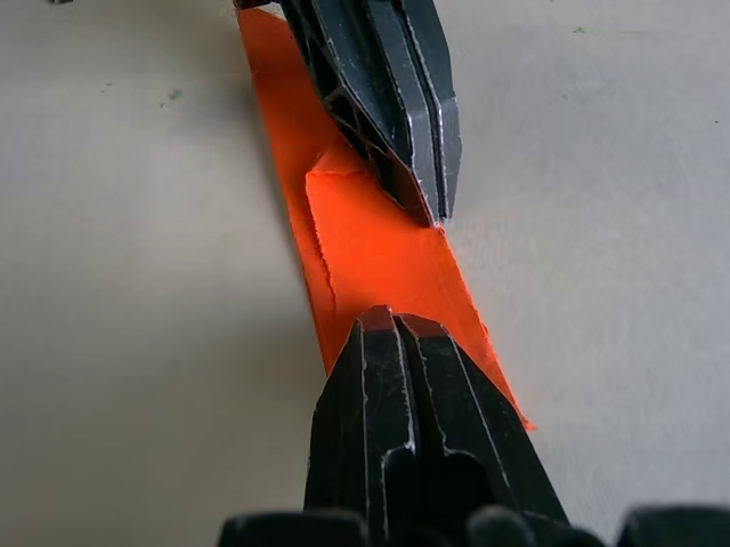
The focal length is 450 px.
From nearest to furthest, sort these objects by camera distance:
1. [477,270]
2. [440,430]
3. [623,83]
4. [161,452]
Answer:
1. [440,430]
2. [161,452]
3. [477,270]
4. [623,83]

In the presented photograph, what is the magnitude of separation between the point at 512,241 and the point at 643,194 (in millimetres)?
44

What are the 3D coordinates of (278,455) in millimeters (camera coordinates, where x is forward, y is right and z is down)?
(91, -18, 38)

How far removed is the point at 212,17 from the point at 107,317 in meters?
0.099

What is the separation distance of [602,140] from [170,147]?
12.5 centimetres

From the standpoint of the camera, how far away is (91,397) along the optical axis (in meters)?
0.094

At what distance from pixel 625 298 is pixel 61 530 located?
134mm

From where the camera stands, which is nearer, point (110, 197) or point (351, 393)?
point (351, 393)

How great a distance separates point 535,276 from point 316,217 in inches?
2.30

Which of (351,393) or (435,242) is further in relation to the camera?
(435,242)

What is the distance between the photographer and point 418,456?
61 mm

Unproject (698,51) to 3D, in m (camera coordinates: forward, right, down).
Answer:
(0.151, 0.114, -0.075)

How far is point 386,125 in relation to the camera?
104mm

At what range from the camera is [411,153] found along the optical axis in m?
0.104

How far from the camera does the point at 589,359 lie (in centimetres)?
10.5

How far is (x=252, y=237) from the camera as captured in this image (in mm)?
113

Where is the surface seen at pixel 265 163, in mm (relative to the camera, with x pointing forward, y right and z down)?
(122, -28, -29)

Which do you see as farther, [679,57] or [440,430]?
[679,57]

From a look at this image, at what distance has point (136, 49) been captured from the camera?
13.2 centimetres

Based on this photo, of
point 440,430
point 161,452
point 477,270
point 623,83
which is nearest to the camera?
point 440,430

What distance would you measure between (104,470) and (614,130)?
0.524 ft

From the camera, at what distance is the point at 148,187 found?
11.6 centimetres

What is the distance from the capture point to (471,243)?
0.381 ft
